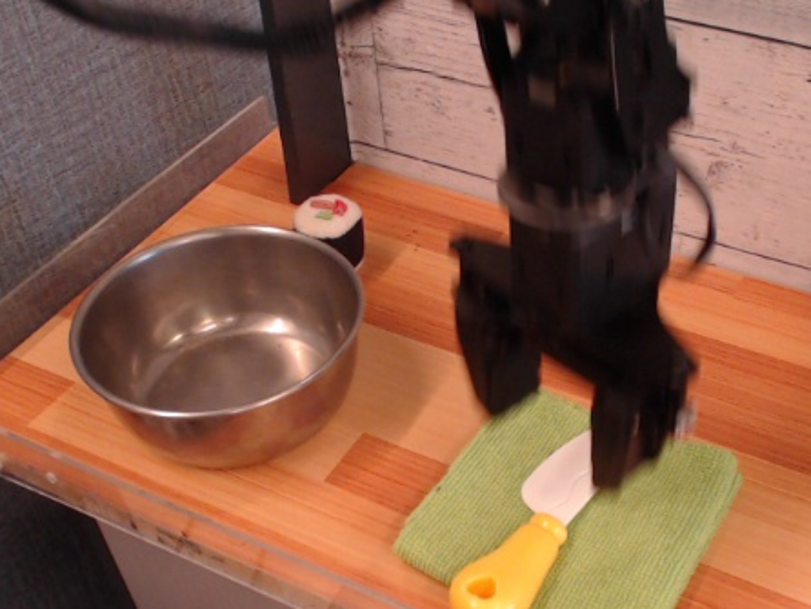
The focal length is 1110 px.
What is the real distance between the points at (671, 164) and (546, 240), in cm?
4.5
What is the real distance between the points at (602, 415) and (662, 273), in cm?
5.2
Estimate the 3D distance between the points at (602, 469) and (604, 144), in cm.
11.4
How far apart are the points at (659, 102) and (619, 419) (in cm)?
9.6
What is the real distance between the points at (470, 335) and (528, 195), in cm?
7.9
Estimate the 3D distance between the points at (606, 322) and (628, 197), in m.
0.044
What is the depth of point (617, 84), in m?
0.278
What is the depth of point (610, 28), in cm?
26.6
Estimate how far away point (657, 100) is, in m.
0.301
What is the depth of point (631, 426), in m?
0.343
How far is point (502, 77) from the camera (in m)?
0.298
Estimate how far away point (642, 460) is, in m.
0.383
